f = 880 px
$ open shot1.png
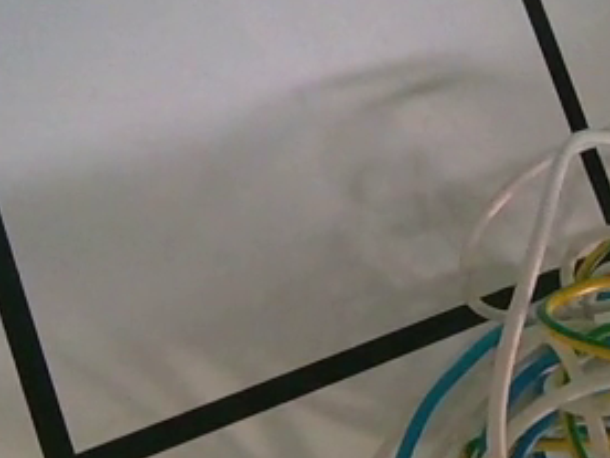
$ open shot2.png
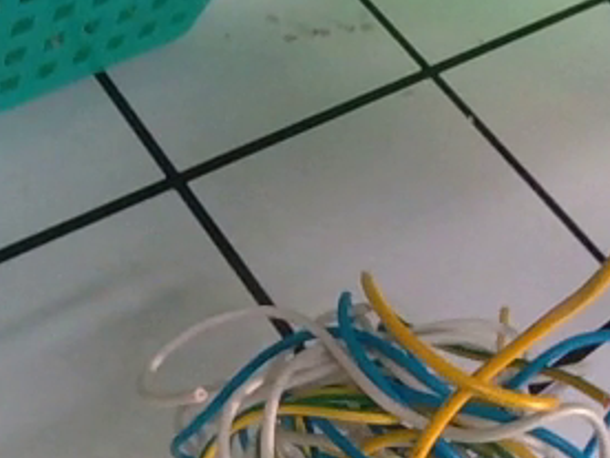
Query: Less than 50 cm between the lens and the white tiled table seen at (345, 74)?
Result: yes
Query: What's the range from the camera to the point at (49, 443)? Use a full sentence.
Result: From the viewpoint of this photo, the point at (49, 443) is 19.5 cm away.
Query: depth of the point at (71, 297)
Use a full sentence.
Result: From the viewpoint of this photo, the point at (71, 297) is 21.5 cm away.
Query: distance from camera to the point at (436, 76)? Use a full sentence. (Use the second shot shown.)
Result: The distance from the camera to the point at (436, 76) is 29.0 cm.
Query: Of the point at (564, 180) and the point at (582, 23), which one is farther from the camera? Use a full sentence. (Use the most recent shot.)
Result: Looking at the point at (582, 23) and the point at (564, 180), the one further back is the point at (582, 23).
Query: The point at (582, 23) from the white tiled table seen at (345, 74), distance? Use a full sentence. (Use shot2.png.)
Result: The straight-line distance between the point at (582, 23) and the white tiled table seen at (345, 74) is 10.7 cm.
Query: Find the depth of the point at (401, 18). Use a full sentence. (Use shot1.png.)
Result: The distance between the lens and the point at (401, 18) is 14.7 cm.
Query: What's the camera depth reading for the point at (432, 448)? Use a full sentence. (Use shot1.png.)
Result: Measured from the camera, the point at (432, 448) is 13.7 cm away.
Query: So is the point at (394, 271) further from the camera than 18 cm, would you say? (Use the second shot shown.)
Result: yes
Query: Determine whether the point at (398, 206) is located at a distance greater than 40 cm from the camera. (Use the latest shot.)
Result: no
